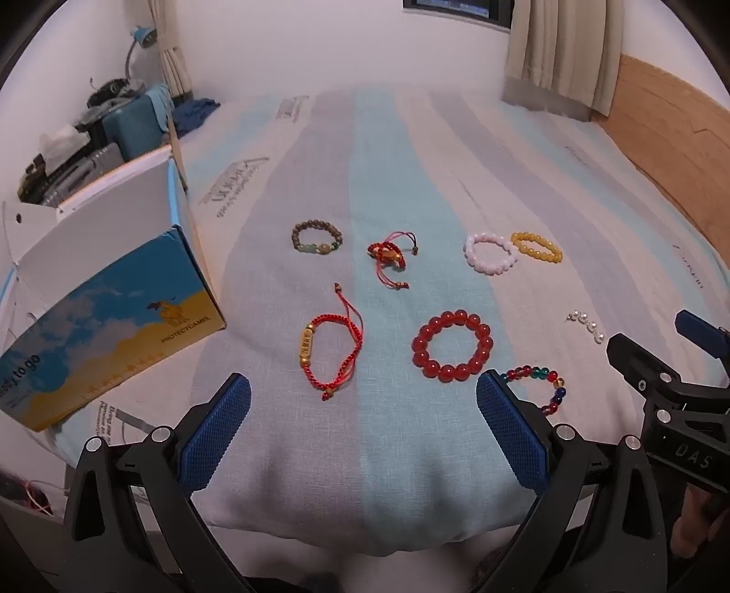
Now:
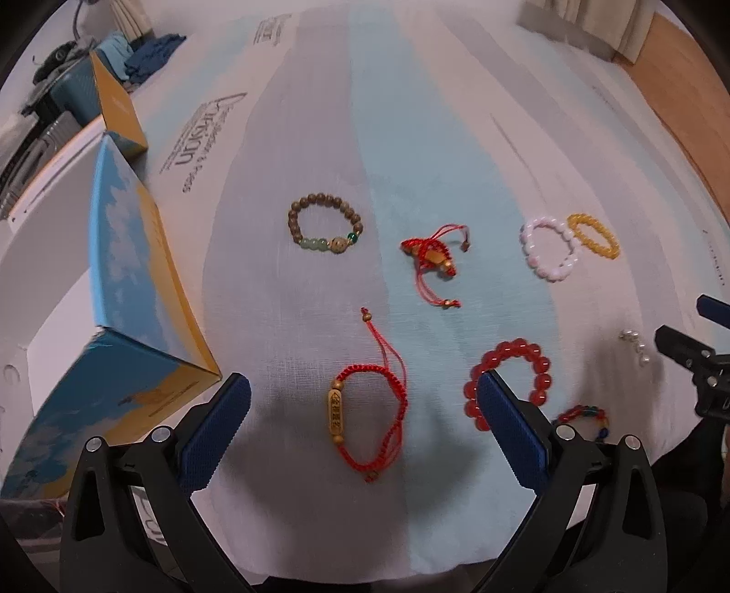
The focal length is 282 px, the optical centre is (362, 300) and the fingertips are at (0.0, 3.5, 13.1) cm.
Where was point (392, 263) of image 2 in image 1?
[361, 261]
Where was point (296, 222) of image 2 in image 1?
[297, 236]
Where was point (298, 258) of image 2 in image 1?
[296, 257]
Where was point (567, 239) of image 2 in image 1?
[507, 249]
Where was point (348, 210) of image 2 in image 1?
[333, 230]
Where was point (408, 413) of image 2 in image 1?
[363, 352]
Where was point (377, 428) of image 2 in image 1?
[337, 359]
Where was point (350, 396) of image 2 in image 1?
[318, 335]
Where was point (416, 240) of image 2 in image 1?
[376, 244]
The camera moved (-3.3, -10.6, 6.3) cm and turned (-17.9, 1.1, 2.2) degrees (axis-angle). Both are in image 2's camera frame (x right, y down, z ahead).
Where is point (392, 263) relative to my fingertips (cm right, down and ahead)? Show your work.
In image 1: (361, 261)
Lens distortion: small
Corrected for the turn = (361, 261) rotated by (17.9, -1.1, -2.2) degrees = (352, 164)
Disparity in y = 164 - 263 = -99 px
Pixels from centre = 164 - 300 = -136 px
Depth = (focal length * move down - pixels from centre * move ahead) / disparity = (282 * (-10.6) - (-136) * 6.3) / (-99) = (-2989.2 - (-856.8)) / (-99) = -2132.4 / (-99) = 21.5 cm
Right of the camera = (x - centre x) * depth / focal length = (392 - 362) * 21.5 / 282 = 2.3 cm
Down from the camera = (y - centre y) * depth / focal length = (263 - 300) * 21.5 / 282 = -2.8 cm
Offset = (right, down, depth) - fingertips = (2.3, -2.8, 21.5) - (0.0, 3.5, 13.1) = (2.3, -6.3, 8.4) cm
Would closing now pinch that exact spot? no
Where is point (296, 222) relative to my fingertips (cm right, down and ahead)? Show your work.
In image 1: (297, 236)
Lens distortion: small
Corrected for the turn = (297, 236) rotated by (17.9, -1.1, -2.2) degrees = (278, 135)
Disparity in y = 135 - 222 = -87 px
Pixels from centre = 135 - 300 = -165 px
Depth = (focal length * move down - pixels from centre * move ahead) / disparity = (282 * (-10.6) - (-165) * 6.3) / (-87) = (-2989.2 - (-1039.5)) / (-87) = -1949.7 / (-87) = 22.4 cm
Right of the camera ≈ -5.5 cm
Down from the camera ≈ -6.5 cm
Offset = (right, down, depth) - fingertips = (-5.5, -6.5, 22.4) - (0.0, 3.5, 13.1) = (-5.5, -10.0, 9.3) cm
Would closing now pinch that exact spot? no
